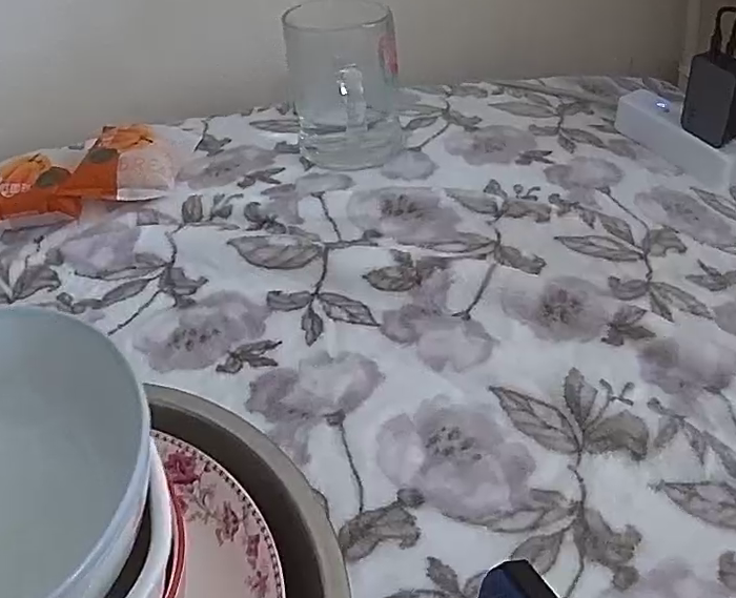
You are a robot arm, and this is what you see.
the spot at pixel (425, 481) / the spot at pixel (258, 487) distance (cm): 9.0
the spot at pixel (130, 194) distance from lens (cm): 44.6
sensor-to-spot at pixel (506, 58) distance (cm): 61.8
range to the spot at pixel (218, 322) (cm): 36.6
